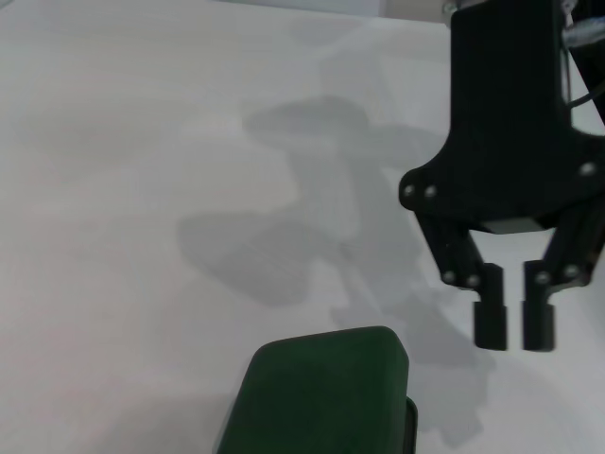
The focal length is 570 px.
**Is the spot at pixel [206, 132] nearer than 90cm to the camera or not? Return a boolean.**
true

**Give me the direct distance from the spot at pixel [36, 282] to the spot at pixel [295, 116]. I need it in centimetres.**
21.4cm

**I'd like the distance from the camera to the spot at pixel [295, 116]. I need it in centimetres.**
42.0cm

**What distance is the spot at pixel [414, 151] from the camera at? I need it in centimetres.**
38.7cm

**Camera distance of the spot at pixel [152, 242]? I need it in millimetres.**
310mm

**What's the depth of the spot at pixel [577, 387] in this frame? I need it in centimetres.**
24.8cm

